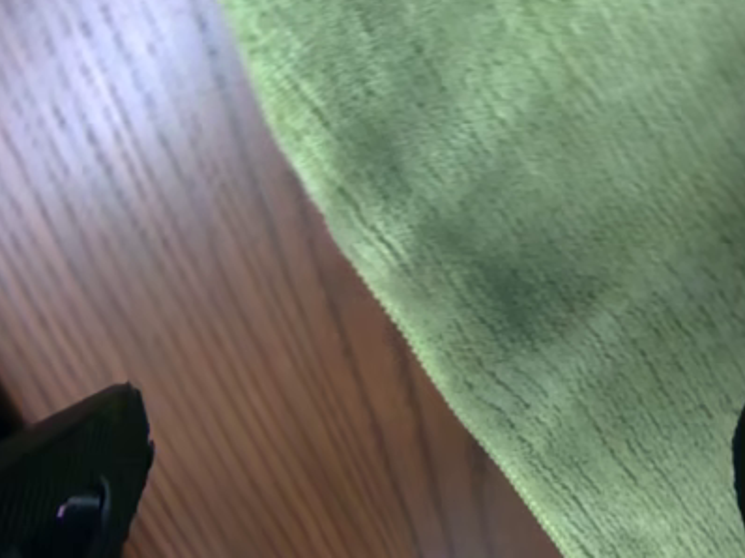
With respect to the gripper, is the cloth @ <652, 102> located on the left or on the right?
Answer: right
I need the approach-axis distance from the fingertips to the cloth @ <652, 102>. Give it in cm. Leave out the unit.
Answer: 8.5
